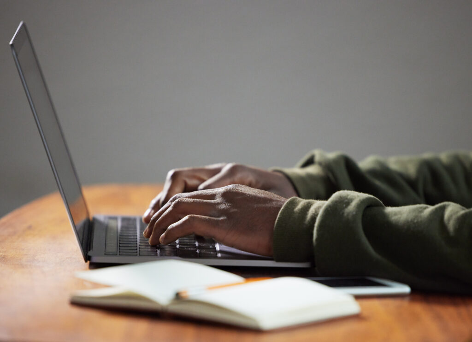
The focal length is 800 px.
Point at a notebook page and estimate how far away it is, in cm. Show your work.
Pixel: (159, 278)
Opposite edges: (77, 276), (243, 278)
Span in pixels = √((243 - 77)² + (278 - 276)²) = 166 px
True span ≈ 14.4 cm
Distance from the camera = focal length × true span / span in pixels = 800 × 14.4 / 166 = 69.4 cm
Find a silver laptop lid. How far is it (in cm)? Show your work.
Pixel: (51, 135)
Opposite edges: (21, 21), (85, 259)
Span in pixels = √((85 - 21)² + (259 - 21)²) = 246 px
True span ≈ 28.5 cm
Distance from the camera = focal length × true span / span in pixels = 800 × 28.5 / 246 = 92.7 cm
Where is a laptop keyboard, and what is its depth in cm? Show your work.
Pixel: (139, 244)
Opposite edges: (105, 234), (218, 252)
Span in pixels = √((218 - 105)² + (252 - 234)²) = 114 px
True span ≈ 12.5 cm
Distance from the camera = focal length × true span / span in pixels = 800 × 12.5 / 114 = 87.7 cm
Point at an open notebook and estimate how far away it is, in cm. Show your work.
Pixel: (215, 302)
Opposite edges: (73, 293), (358, 309)
Span in pixels = √((358 - 73)² + (309 - 293)²) = 285 px
True span ≈ 24.1 cm
Distance from the camera = focal length × true span / span in pixels = 800 × 24.1 / 285 = 67.6 cm
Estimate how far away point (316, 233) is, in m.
0.782
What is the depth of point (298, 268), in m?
0.826
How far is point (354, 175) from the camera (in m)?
1.134
